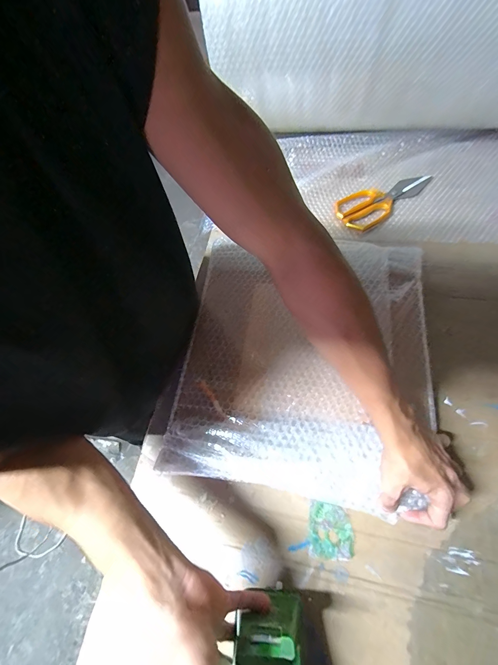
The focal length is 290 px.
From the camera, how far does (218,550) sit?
38.3cm

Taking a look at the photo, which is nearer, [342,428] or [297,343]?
[342,428]

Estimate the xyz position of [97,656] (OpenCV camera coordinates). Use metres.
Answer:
(-0.184, 0.391, 0.346)

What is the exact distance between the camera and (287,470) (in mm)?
373

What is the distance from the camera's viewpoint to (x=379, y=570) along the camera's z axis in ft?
1.17

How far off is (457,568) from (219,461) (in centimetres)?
31.6

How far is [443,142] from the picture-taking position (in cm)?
64.3

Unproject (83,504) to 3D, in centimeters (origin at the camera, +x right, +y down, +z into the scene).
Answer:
(-15.8, 16.4, 27.3)

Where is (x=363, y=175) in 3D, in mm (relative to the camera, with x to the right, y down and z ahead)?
(262, -359, 655)

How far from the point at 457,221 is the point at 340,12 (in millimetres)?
410

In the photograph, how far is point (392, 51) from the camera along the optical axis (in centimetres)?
54.3

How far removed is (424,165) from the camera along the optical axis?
2.039 ft

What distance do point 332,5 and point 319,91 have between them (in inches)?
4.67

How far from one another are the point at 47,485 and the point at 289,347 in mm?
330

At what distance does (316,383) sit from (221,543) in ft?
0.83

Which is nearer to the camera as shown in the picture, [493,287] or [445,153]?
[493,287]

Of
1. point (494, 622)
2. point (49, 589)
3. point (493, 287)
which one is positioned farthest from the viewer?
point (49, 589)

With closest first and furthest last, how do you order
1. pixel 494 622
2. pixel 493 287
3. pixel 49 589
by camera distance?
pixel 494 622 < pixel 493 287 < pixel 49 589

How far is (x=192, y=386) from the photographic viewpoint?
0.45 m

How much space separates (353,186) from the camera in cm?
65.6

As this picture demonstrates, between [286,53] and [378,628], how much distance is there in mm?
870

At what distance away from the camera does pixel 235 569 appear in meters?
0.37

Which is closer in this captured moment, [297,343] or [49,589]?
[297,343]
